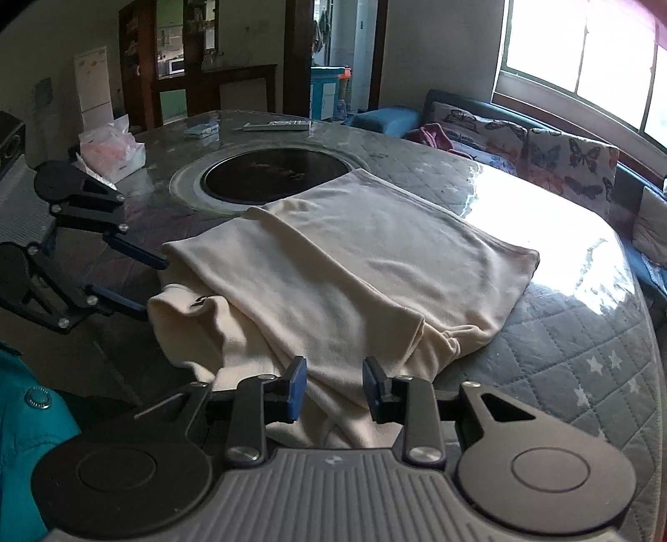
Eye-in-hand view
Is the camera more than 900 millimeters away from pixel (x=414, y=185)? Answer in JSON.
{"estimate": false}
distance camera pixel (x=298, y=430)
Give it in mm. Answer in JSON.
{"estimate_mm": 164}
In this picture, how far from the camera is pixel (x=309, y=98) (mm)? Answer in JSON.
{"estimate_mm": 2499}
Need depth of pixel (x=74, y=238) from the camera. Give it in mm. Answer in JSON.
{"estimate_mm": 311}
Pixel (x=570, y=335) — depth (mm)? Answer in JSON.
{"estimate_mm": 235}
